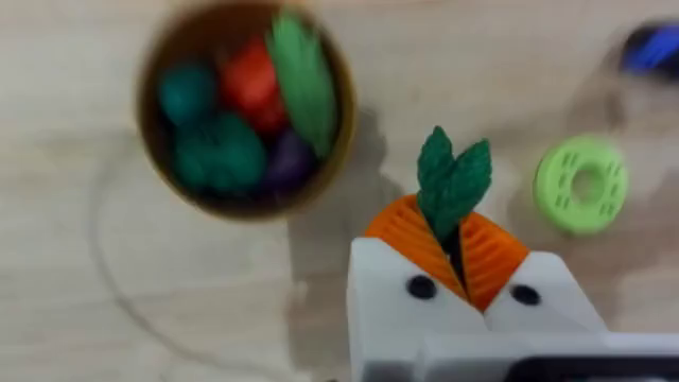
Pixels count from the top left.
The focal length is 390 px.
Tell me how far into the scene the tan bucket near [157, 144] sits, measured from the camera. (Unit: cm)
~25.4 cm.
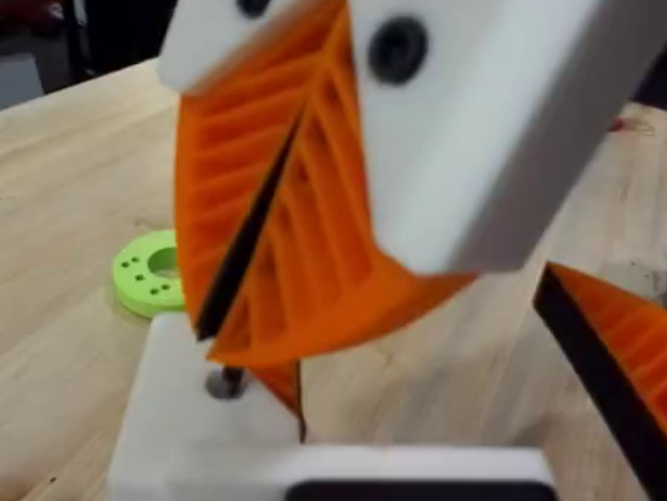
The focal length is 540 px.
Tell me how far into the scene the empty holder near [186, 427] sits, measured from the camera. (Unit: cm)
~11.0 cm.
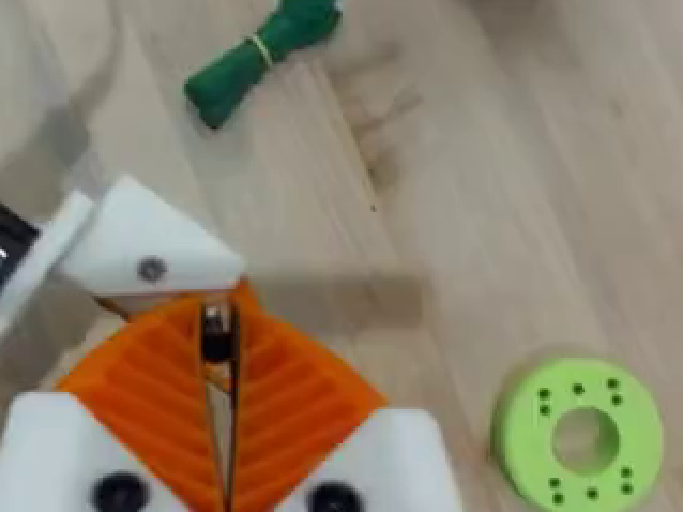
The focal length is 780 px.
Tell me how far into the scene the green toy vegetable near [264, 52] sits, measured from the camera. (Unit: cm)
~42.5 cm.
